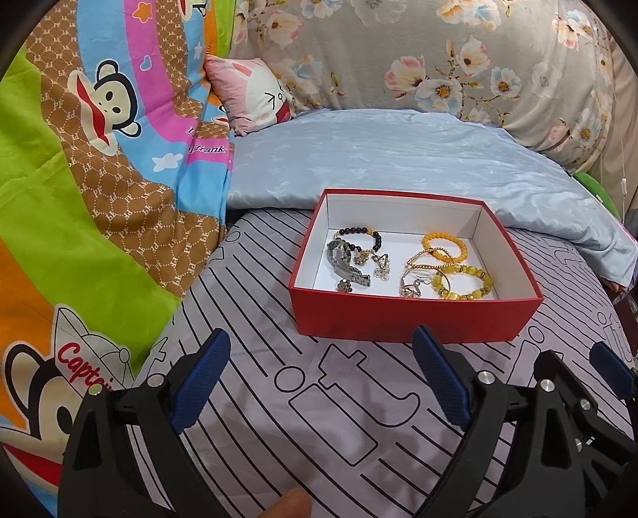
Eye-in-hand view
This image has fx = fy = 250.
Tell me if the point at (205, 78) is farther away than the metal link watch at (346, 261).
yes
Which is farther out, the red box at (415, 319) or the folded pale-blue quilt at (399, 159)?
folded pale-blue quilt
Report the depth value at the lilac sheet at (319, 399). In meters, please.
0.175
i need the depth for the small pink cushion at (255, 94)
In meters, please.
0.707
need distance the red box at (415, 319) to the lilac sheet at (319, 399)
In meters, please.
0.100
